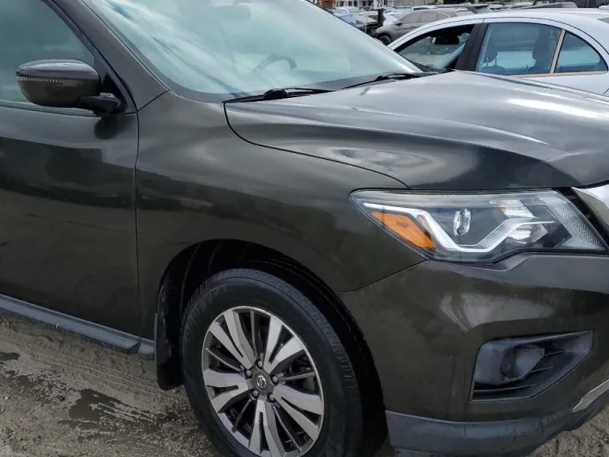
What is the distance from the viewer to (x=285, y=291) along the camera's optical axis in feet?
8.33

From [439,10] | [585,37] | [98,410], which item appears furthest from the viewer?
[439,10]

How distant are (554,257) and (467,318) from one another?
29cm

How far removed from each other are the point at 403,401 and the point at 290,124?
92 centimetres

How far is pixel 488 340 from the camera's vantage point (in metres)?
2.25

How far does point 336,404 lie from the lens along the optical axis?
8.21ft

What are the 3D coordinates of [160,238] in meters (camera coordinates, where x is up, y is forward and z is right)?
(-0.03, 2.80, -0.50)

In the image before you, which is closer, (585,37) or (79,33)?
(79,33)

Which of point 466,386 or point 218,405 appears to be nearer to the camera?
point 466,386

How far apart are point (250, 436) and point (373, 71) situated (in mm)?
1632

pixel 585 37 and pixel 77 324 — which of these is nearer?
pixel 77 324

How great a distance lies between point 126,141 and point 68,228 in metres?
0.45

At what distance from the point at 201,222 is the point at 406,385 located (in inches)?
33.0

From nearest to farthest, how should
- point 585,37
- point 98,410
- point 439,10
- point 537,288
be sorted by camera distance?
point 537,288 < point 98,410 < point 585,37 < point 439,10

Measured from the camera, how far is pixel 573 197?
2.36 m

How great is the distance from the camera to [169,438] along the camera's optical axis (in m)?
3.19

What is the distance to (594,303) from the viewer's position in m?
2.29

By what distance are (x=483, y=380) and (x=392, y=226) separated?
49 centimetres

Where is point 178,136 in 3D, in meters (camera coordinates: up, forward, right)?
(0.31, 2.77, -0.43)

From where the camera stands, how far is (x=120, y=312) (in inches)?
120

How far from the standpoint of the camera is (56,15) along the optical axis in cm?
316

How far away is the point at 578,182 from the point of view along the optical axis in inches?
93.7

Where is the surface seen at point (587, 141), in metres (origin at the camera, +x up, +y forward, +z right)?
(0.26, 2.57, 0.86)
